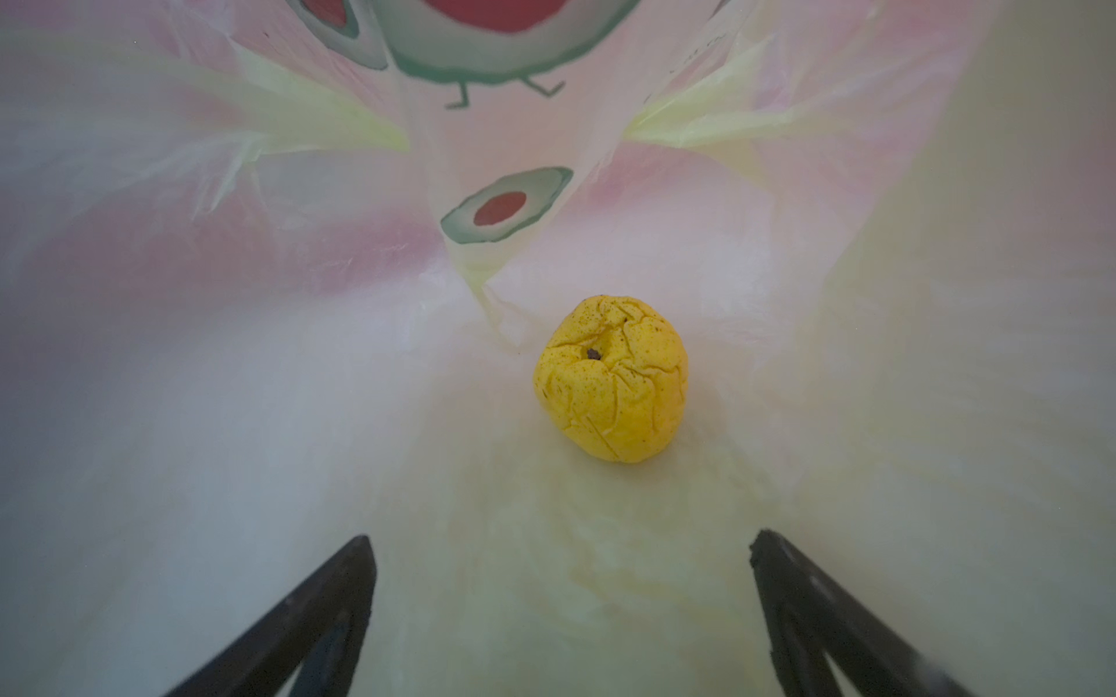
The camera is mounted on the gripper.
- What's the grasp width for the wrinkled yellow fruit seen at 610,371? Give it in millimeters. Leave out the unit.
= 70
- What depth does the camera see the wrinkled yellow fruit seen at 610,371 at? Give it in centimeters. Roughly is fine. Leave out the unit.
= 17
